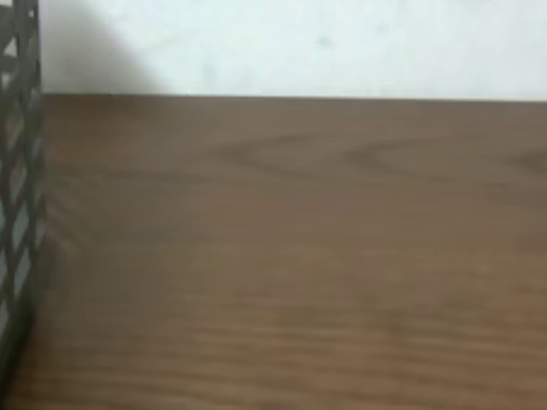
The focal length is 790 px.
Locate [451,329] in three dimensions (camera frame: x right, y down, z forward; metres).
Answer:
(0.086, 0.060, 0.378)

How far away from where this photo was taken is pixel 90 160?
20.68 inches

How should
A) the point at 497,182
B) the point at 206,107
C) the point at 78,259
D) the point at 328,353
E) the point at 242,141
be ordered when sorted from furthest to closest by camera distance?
the point at 206,107 > the point at 242,141 > the point at 497,182 > the point at 78,259 > the point at 328,353

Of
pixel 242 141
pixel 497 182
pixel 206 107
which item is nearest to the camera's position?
pixel 497 182

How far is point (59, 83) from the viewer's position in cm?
62.3

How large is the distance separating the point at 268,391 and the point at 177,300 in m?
0.079

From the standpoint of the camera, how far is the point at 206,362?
1.171ft

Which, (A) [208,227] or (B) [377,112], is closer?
(A) [208,227]

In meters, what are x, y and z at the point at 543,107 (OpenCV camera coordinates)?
(0.207, -0.075, 0.603)

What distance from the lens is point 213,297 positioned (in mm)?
398

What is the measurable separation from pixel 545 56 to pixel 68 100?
1.211 feet

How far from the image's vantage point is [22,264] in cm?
35.8

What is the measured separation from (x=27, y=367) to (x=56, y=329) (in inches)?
1.11

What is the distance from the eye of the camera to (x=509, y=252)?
0.434 metres

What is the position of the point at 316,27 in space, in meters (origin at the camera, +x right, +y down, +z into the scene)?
(0.032, -0.133, 0.594)

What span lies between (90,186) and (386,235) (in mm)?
189

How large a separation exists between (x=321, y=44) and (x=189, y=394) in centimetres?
33.9

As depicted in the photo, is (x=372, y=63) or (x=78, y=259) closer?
(x=78, y=259)

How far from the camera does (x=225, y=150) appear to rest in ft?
1.771

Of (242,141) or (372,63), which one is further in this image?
(372,63)

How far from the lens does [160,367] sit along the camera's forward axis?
35.4 centimetres

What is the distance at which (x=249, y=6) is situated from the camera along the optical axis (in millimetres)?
588

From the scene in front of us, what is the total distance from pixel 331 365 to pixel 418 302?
6.5 centimetres
